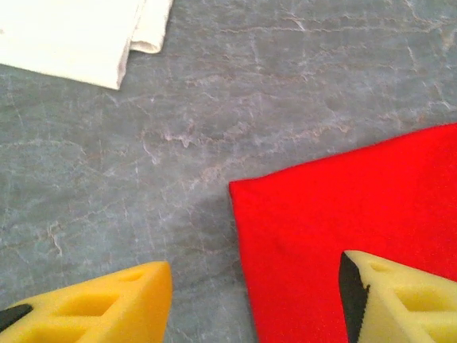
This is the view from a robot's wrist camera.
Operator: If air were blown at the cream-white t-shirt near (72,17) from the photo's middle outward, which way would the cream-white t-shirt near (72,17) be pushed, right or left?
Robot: left
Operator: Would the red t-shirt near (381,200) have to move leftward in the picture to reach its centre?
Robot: yes
